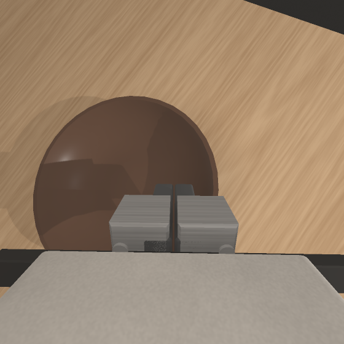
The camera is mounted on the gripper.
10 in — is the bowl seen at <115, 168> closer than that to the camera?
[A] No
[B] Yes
B
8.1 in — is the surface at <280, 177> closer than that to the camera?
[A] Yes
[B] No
A
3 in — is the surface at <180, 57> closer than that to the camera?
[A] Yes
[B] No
B
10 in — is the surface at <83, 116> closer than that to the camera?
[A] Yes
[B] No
A
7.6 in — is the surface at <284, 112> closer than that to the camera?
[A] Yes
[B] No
A
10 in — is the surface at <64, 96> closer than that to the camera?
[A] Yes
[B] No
A
